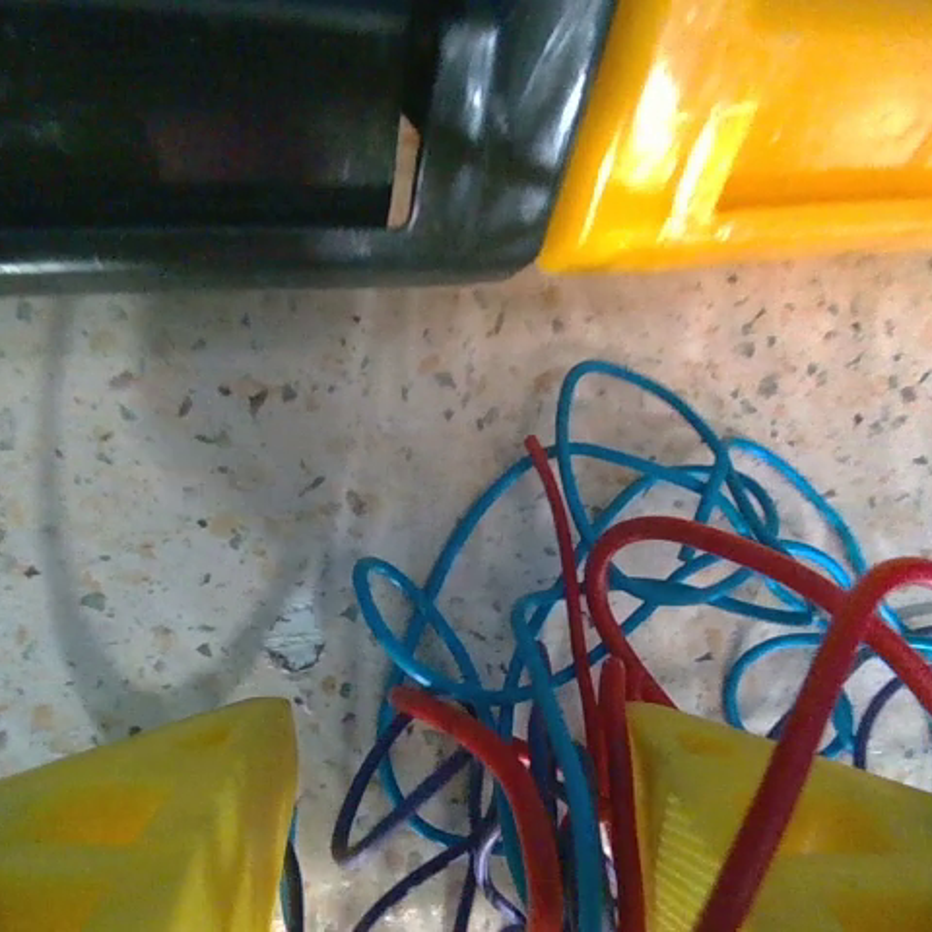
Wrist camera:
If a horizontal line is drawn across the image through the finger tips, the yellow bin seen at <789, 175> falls above it.
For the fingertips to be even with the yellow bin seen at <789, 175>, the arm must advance 16 millimetres.
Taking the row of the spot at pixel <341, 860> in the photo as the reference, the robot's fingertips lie above it.
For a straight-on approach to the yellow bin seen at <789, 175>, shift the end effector 35 millimetres to the right and 64 millimetres up.
